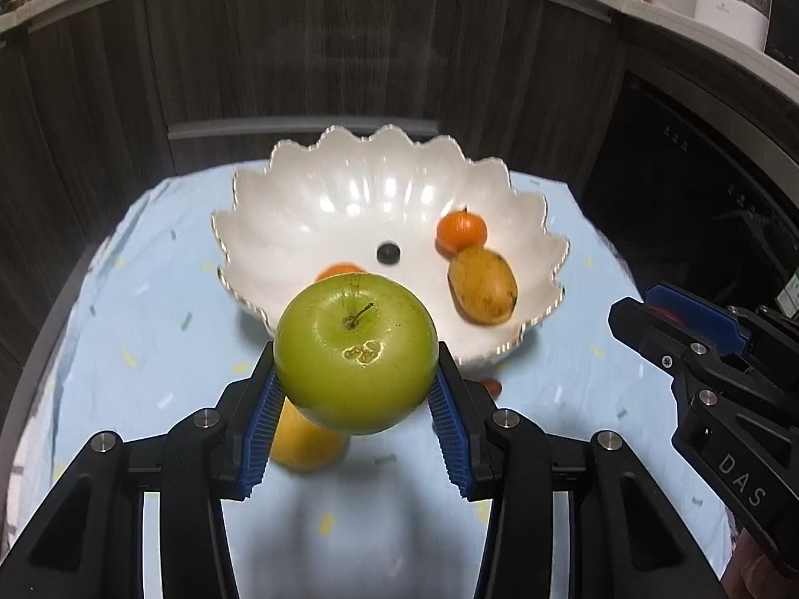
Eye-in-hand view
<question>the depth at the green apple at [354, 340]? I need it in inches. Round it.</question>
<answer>3 inches</answer>
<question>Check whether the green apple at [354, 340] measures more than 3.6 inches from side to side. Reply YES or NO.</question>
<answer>NO</answer>
